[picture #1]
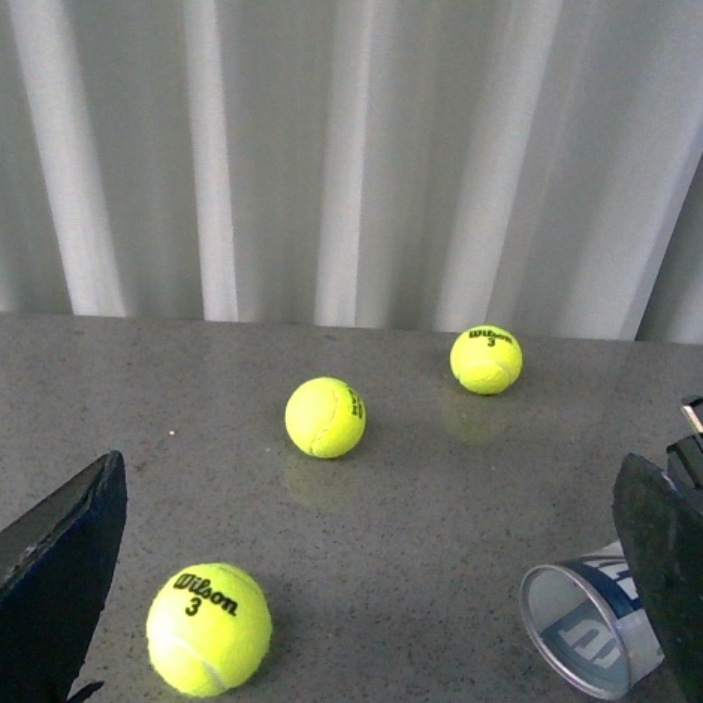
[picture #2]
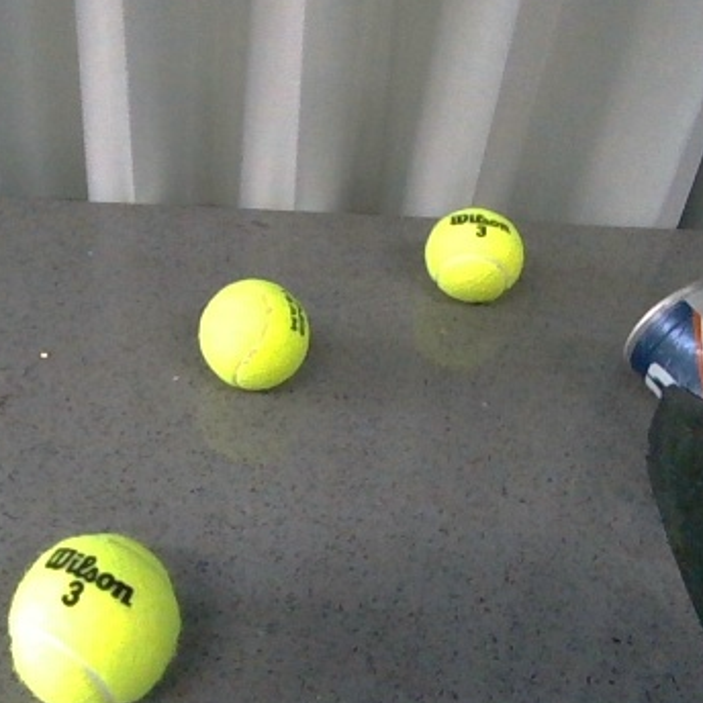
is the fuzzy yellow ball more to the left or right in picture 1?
left

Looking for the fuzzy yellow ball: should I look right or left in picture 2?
left

